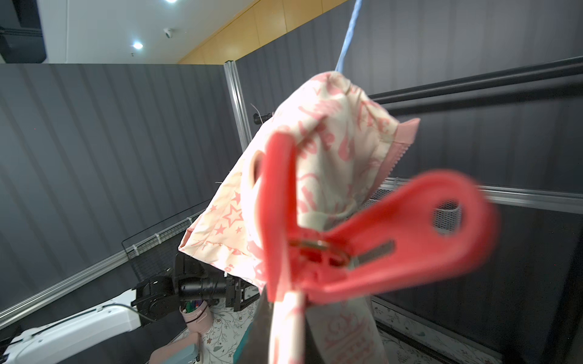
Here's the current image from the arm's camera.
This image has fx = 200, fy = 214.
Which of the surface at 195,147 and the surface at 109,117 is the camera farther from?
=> surface at 195,147
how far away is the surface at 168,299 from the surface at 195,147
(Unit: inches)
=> 21.7
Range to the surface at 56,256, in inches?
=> 22.9
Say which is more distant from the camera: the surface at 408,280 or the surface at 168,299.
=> surface at 168,299
